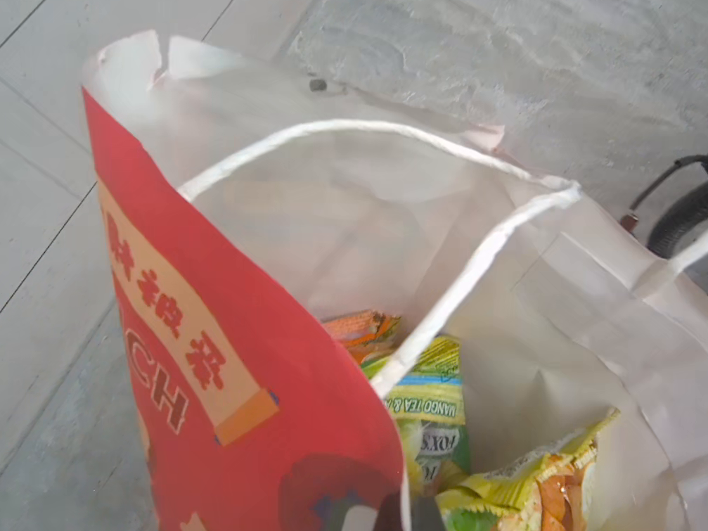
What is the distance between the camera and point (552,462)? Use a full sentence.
The z-distance from the camera to point (552,462) is 20 cm.

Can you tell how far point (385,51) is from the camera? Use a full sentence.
Relative to the camera, point (385,51) sits at a depth of 54 cm.

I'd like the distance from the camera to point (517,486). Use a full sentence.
The camera sees point (517,486) at a depth of 19 cm.

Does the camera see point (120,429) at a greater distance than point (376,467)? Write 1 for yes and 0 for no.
1

